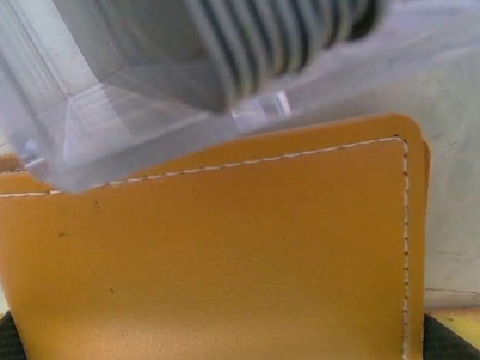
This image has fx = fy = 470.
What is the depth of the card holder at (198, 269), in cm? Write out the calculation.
Actual span ≈ 7.2 cm
Opposite edges: (0, 281), (423, 281)
Apparent span = 423 − 0 = 423 px
Distance from the camera = focal length × actual span ÷ apparent span = 470 × 7.2 ÷ 423 = 8.0 cm
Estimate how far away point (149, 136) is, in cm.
8.3
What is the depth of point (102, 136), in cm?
8.4
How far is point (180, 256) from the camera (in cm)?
7.6
